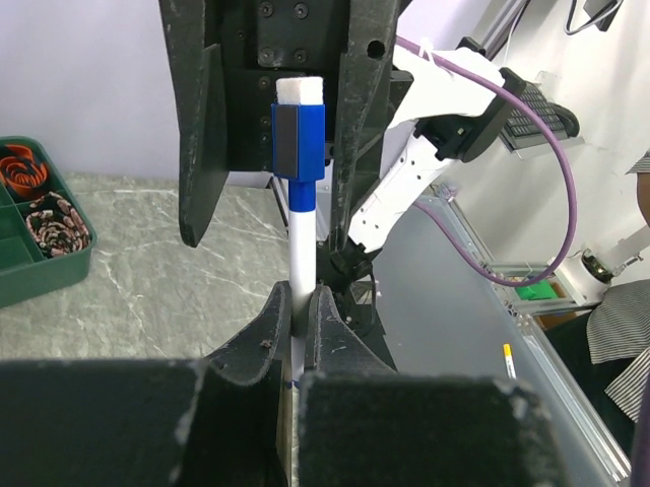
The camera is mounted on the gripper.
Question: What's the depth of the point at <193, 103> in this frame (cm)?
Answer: 14.5 centimetres.

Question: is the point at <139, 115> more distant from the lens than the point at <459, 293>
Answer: Nope.

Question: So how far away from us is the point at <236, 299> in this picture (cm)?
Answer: 65.7 centimetres.

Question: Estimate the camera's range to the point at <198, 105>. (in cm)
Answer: 14.5 centimetres.

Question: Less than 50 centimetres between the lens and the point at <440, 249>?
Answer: Nope.

